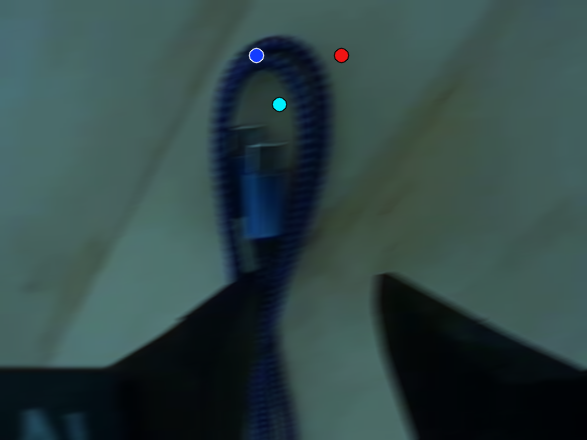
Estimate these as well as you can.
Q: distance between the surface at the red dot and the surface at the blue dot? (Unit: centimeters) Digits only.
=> 2.1
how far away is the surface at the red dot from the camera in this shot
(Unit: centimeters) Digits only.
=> 9.9
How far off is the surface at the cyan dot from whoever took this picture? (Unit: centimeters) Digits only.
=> 10.4
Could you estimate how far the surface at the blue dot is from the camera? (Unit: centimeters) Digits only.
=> 9.6
